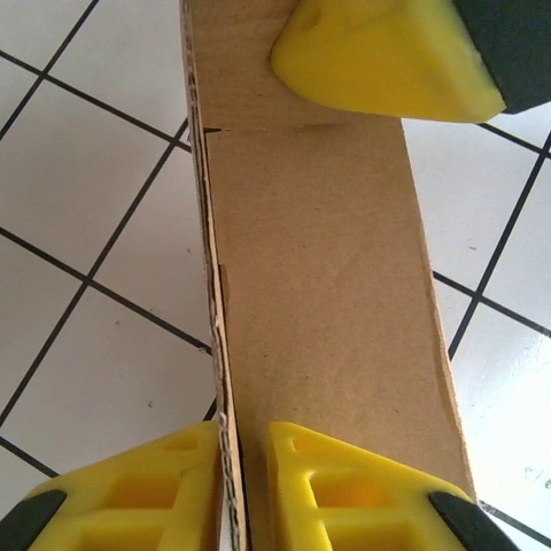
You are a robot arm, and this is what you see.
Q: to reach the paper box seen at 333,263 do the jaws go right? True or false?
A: true
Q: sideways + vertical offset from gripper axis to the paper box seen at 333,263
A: Move the gripper 0.8 inches to the right and 1.2 inches up.
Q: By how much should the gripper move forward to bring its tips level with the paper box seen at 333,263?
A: 1.0 inches along the approach axis.
